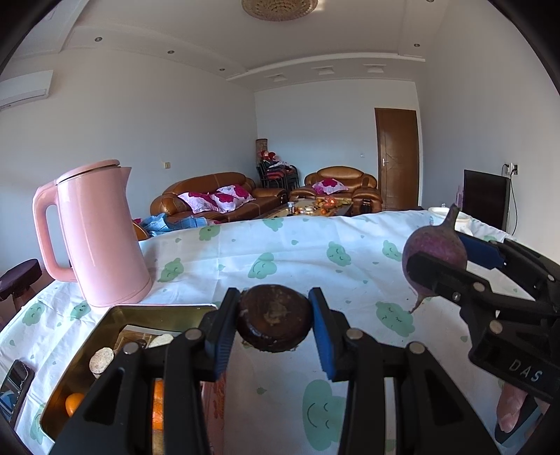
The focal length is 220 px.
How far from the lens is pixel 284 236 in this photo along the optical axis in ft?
1.378

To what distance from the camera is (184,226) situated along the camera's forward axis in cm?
144.1

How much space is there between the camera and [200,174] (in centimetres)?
310.4

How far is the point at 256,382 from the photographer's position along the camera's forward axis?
164 millimetres

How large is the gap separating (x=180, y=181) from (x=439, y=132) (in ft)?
13.451

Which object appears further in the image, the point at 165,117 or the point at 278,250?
the point at 165,117

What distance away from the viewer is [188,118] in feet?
8.906

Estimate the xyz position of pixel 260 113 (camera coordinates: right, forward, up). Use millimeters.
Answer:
(-296, 4248, 2851)

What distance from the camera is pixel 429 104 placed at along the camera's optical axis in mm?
2396

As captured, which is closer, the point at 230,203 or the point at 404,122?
the point at 230,203

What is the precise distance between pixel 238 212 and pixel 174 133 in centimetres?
152.8

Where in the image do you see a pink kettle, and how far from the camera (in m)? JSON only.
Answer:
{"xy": [95, 235], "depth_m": 0.231}

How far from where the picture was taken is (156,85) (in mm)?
2040

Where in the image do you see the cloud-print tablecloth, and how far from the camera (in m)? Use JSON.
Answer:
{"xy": [298, 252], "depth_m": 0.401}

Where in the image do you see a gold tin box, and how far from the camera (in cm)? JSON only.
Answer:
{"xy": [109, 317], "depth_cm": 18.7}

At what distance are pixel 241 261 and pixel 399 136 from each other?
4.372 metres

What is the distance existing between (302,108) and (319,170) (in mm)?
1463

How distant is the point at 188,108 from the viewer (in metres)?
2.664

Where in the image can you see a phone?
(14, 389)

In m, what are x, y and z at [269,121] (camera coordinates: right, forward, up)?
(-0.103, 4.237, 2.621)
